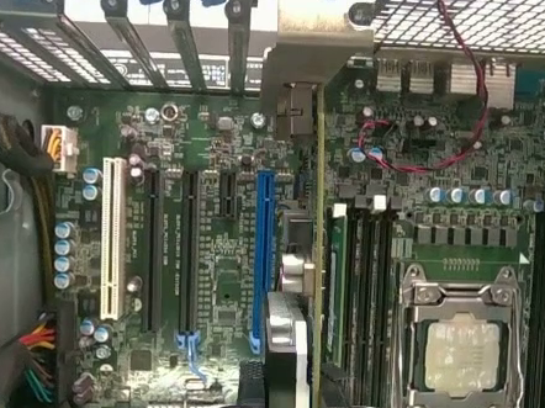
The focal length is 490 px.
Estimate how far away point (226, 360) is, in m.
0.27
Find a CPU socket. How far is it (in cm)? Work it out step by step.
Pixel: (455, 355)
Opposite edges: (392, 347), (519, 351)
Apparent size = √((519 - 392)² + (351 - 347)²) = 127 px
True size ≈ 7.6 cm
Distance = focal length × true size / apparent size = 490 × 7.6 / 127 = 29.3 cm
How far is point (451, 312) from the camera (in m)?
0.28
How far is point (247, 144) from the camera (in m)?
0.27
